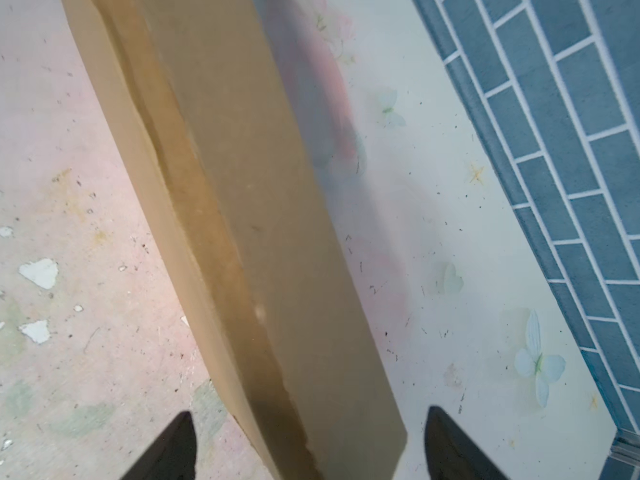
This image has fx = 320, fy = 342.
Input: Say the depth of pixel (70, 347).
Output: approximately 21.1 cm
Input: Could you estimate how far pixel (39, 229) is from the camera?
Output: approximately 20.9 cm
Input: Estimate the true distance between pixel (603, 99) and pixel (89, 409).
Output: approximately 53.5 cm
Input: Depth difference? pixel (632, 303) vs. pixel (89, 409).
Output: approximately 23.3 cm
